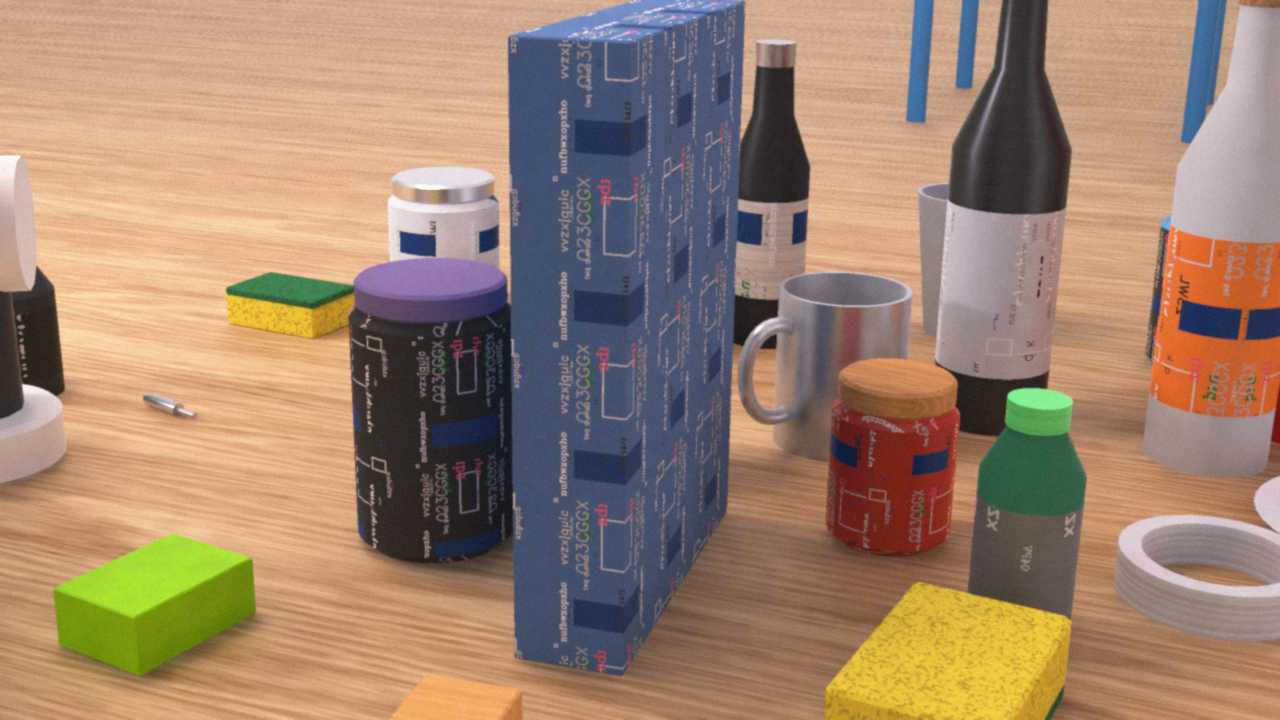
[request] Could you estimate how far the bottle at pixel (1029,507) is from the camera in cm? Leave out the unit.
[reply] 72.3
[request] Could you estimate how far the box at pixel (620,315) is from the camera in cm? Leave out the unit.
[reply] 66.5
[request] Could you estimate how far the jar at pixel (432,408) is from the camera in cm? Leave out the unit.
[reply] 79.6
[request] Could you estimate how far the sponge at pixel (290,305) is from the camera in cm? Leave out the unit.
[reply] 120.4
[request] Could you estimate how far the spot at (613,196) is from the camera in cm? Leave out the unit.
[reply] 65.0
